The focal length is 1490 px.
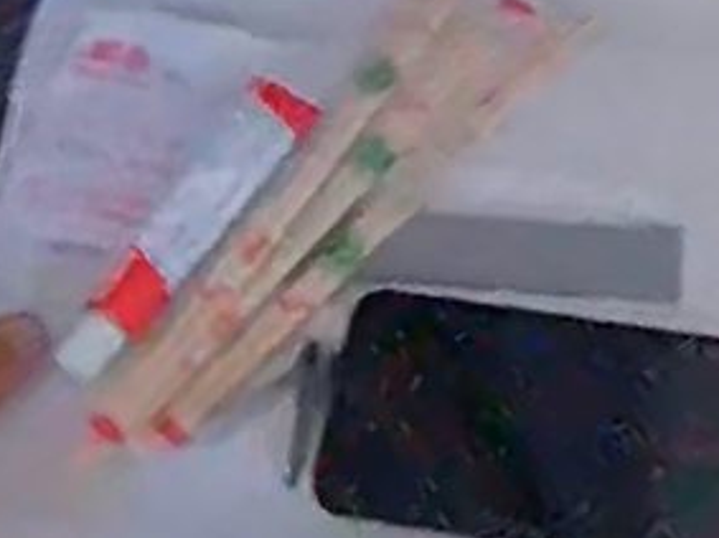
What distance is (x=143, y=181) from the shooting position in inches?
18.63

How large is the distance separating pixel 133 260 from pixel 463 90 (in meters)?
0.119

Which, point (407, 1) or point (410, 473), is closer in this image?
point (410, 473)

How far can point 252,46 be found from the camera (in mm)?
499

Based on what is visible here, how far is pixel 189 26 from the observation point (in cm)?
50.6

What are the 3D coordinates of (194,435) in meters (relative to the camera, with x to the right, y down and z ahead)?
(-0.048, 0.049, 0.441)

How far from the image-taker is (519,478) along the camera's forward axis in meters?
0.426

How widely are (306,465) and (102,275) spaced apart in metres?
0.087

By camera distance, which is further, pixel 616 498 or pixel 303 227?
pixel 303 227

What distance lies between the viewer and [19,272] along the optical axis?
0.466m

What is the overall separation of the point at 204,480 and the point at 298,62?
0.144m

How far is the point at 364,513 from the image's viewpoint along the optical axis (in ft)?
1.399

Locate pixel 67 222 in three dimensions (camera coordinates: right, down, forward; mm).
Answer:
(-91, -15, 470)

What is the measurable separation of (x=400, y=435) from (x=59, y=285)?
0.376ft

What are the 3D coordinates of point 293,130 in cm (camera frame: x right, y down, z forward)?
(-2.1, -4.4, 48.0)

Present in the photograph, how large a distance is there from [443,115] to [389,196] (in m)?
0.034

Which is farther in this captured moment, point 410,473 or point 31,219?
point 31,219

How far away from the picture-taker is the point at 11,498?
43.4cm

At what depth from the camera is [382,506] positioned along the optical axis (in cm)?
42.7

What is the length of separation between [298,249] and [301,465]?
68 millimetres

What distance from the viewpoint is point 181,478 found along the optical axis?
43.6cm
